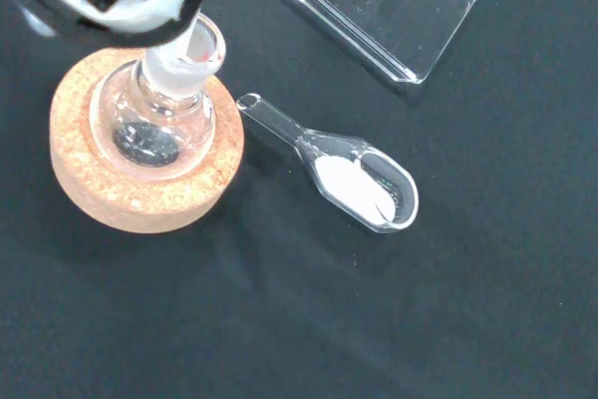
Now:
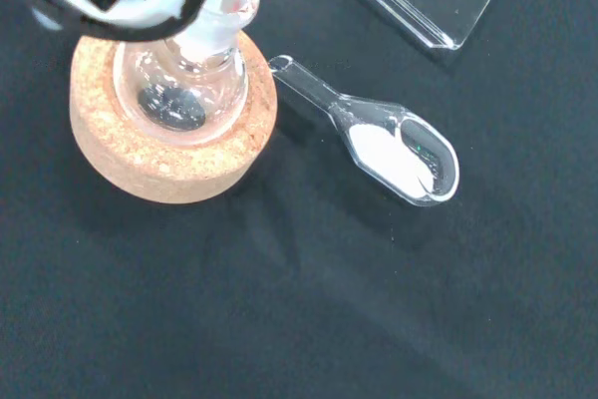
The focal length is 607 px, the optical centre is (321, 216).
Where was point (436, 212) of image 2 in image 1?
[398, 239]
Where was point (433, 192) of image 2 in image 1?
[393, 219]
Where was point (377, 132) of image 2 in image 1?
[341, 163]
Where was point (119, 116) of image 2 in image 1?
[94, 155]
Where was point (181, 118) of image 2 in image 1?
[153, 155]
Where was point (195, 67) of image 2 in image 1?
[167, 109]
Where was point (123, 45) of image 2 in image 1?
[99, 90]
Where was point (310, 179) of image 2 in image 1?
[277, 208]
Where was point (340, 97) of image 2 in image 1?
[305, 131]
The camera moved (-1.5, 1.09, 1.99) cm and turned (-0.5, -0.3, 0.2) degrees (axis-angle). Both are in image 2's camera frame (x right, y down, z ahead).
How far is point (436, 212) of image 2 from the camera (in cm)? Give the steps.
Same point in image 1: (398, 239)
Lens distortion: small
Without the rotation = (398, 239) rotated by (0.5, 0.3, -0.2) degrees = (401, 233)
Parallax in x = 401 − 436 = -35 px
Pixels from centre = 401 − 321 = 80 px
Depth = (focal length × move right − pixels from centre × move ahead) ÷ parallax = (607 × (-1.5) − 80 × 1.99) ÷ (-35) = (-910.5 − 159.2) ÷ (-35) = -1069.7 ÷ (-35) = 30.6 cm
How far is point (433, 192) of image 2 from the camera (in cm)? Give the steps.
Same point in image 1: (393, 219)
Lens distortion: small
Without the rotation = (393, 219) rotated by (0.5, 0.3, -0.2) degrees = (396, 213)
Parallax in x = 396 − 433 = -37 px
Pixels from centre = 396 − 321 = 75 px
Depth = (focal length × move right − pixels from centre × move ahead) ÷ parallax = (607 × (-1.5) − 75 × 1.99) ÷ (-37) = (-910.5 − 149.25) ÷ (-37) = -1059.75 ÷ (-37) = 28.6 cm
